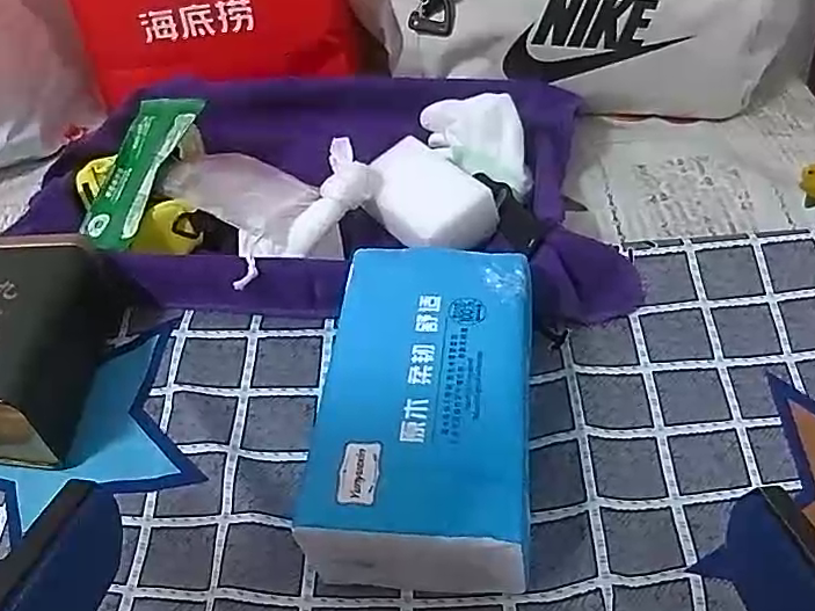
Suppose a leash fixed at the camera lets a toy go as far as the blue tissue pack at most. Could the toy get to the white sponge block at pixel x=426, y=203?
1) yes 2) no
2)
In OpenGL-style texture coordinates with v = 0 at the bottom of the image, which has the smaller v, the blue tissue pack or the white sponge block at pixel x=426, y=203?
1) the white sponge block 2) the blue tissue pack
2)
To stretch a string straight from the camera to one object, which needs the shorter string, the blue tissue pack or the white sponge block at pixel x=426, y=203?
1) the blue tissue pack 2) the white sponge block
1)
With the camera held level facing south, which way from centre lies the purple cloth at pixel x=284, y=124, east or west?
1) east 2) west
1)
